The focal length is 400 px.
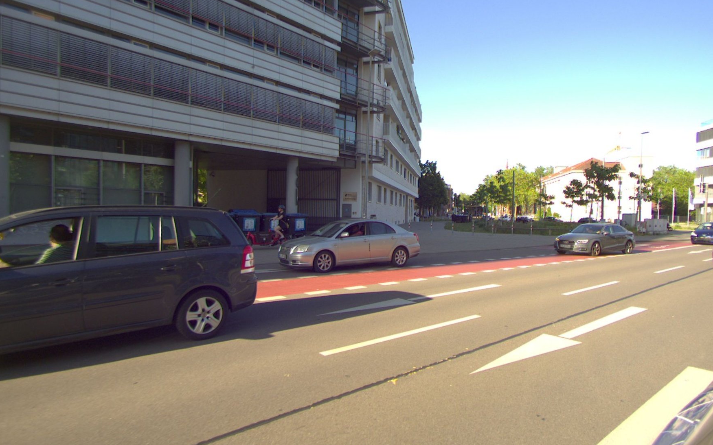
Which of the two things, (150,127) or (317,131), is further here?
(317,131)

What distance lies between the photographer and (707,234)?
25702mm

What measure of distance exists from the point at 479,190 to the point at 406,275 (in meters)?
51.5

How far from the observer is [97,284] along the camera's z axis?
4313 millimetres

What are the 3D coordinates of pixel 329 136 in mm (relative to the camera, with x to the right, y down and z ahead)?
(-1531, -4738, 23043)

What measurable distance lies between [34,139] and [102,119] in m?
2.32

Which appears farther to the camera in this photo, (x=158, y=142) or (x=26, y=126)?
(x=158, y=142)

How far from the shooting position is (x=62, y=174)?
15401mm

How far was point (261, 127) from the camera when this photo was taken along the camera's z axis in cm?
1980

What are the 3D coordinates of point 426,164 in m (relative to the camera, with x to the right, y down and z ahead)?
(13.92, -10.98, 79.13)

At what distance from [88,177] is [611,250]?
23260 millimetres

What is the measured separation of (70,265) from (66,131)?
14109mm

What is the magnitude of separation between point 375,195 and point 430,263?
1873 cm

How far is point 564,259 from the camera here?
14811 millimetres

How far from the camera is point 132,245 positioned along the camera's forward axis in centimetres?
585

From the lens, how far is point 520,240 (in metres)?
24.6

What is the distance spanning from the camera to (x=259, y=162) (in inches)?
1008

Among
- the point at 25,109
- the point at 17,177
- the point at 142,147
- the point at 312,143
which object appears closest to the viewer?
the point at 25,109

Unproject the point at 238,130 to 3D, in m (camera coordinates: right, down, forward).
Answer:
(-5.49, -4.14, 18.89)

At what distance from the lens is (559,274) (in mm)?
10946

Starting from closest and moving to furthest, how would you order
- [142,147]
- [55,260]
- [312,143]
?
[55,260]
[142,147]
[312,143]

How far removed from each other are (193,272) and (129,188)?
46.6 ft

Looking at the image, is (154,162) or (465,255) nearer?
(465,255)
